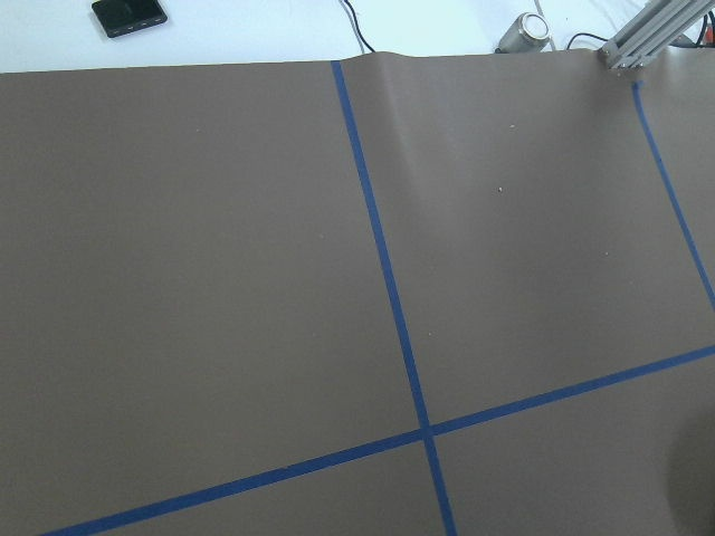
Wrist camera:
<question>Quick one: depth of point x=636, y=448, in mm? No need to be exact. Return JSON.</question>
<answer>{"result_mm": 541}</answer>
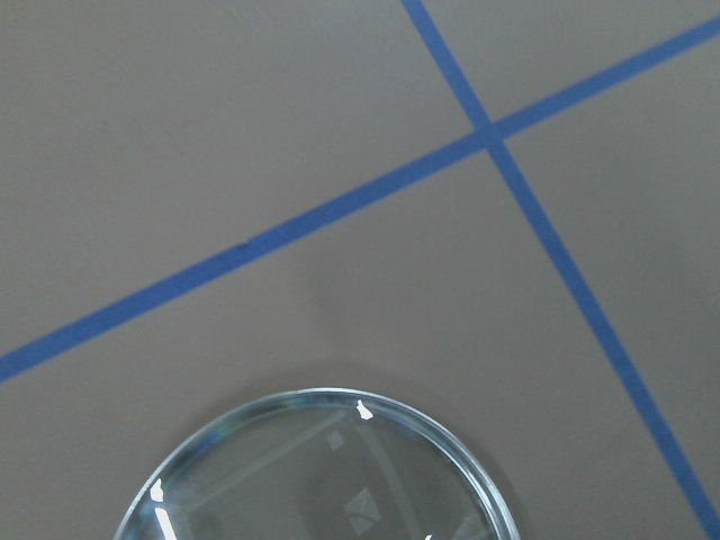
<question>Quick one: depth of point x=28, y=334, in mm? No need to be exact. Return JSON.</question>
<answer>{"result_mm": 222}</answer>
